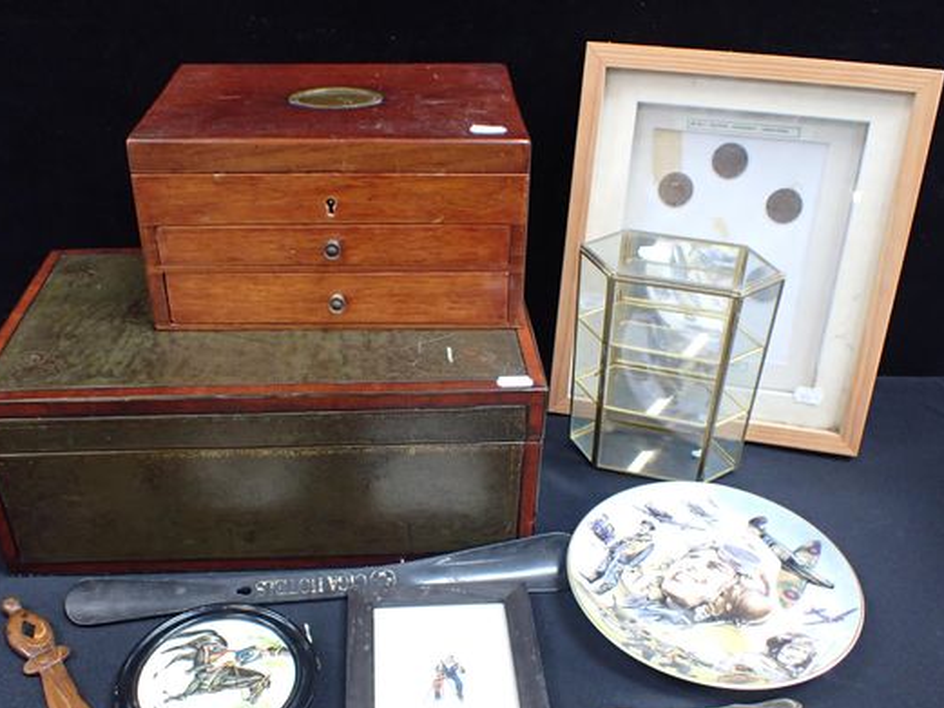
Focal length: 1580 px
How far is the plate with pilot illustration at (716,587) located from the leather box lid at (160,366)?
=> about 42.1 cm
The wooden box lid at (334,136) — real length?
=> about 26.7 cm
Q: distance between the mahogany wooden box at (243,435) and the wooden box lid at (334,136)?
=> about 21.6 cm
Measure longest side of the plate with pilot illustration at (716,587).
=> about 21.2 cm
